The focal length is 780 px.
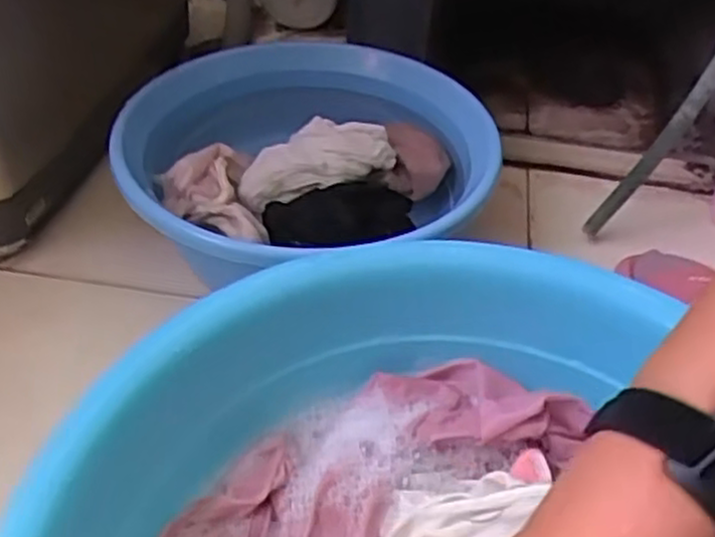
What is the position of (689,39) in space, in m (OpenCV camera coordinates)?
(0.411, -0.283, 0.955)

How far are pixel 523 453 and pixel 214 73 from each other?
0.492 meters

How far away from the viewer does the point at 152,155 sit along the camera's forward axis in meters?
0.775

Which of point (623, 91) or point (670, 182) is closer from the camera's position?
point (670, 182)

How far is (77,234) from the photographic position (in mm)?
769

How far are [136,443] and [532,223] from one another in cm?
50.3

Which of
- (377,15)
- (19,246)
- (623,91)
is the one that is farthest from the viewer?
(623,91)

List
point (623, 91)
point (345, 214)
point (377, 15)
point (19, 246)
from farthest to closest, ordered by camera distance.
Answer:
point (623, 91)
point (377, 15)
point (19, 246)
point (345, 214)

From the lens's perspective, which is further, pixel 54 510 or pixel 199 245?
pixel 199 245

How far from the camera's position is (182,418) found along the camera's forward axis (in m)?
0.468

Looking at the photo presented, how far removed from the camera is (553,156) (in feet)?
2.842

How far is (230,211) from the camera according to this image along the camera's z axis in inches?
26.48

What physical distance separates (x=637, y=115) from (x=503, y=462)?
24.30 inches

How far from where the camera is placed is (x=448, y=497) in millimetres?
477

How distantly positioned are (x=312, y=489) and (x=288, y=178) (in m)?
0.305

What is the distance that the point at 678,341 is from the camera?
302 mm

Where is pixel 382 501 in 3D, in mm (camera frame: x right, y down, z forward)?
(16, 144, 483)

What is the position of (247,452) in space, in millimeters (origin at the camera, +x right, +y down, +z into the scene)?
(-71, 119, 510)

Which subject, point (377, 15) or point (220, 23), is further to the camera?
point (220, 23)

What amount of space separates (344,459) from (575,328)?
0.575ft

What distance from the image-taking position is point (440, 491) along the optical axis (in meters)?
0.485

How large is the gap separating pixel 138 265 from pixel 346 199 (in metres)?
0.214

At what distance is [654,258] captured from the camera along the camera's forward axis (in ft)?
2.399
